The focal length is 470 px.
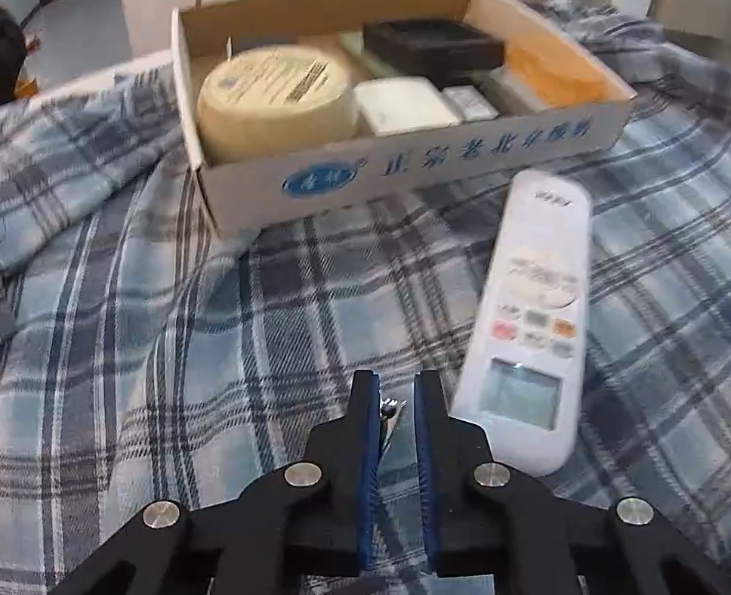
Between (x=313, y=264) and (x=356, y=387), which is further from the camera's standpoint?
(x=313, y=264)

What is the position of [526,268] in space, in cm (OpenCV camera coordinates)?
(6.0, -1.0, 16.5)

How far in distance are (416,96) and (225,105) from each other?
0.10 metres

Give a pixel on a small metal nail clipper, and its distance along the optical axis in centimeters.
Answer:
(376,409), 10.5 centimeters

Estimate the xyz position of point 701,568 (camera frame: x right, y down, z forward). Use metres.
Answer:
(0.050, 0.043, 0.048)

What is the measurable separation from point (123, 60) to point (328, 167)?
2295 millimetres

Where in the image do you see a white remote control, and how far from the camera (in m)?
[535,314], 0.152 m

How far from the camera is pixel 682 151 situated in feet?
0.83

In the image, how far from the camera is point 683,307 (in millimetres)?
175

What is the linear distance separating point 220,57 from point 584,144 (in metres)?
0.24

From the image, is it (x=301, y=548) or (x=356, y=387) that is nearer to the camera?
(x=301, y=548)

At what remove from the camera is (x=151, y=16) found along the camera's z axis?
4.065 ft

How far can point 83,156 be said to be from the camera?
0.21 m

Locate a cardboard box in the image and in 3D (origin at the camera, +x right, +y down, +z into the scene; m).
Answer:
(410,170), at (0.019, -0.055, 0.196)

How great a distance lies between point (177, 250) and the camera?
0.19 m

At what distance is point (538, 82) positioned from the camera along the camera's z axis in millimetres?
231

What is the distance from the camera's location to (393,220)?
0.648ft

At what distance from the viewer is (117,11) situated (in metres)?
2.29

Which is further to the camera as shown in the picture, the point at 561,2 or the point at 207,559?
the point at 561,2

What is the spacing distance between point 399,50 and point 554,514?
24.6 cm
